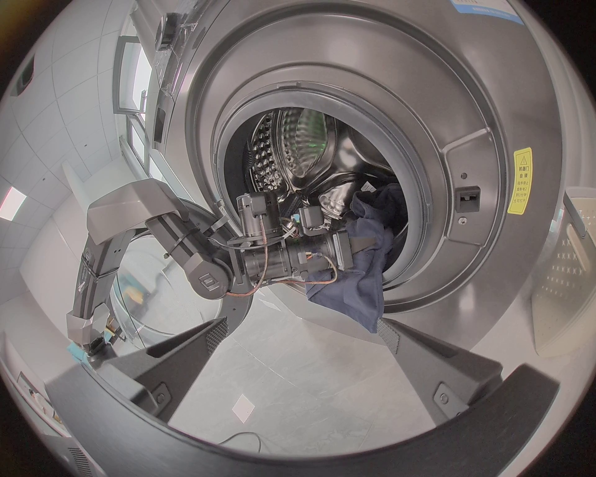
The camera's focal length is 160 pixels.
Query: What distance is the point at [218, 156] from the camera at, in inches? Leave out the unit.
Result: 8.2
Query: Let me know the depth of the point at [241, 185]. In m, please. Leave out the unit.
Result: 0.290
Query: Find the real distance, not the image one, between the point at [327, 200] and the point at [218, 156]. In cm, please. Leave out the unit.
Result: 40.1
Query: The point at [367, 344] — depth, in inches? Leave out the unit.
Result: 16.9
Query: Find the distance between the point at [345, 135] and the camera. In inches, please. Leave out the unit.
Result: 13.7
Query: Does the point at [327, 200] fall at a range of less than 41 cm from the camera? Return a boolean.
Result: false
